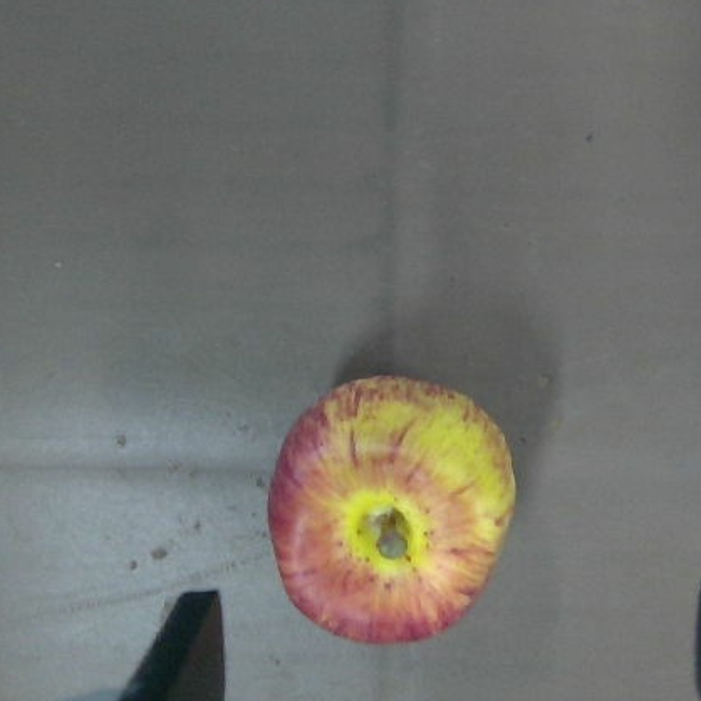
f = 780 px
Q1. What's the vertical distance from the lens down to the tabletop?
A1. 24.4 centimetres.

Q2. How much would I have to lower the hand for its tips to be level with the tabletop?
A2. 9.1 centimetres.

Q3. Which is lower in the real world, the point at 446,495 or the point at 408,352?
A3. The point at 408,352.

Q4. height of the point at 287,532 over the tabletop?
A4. 5.8 centimetres.

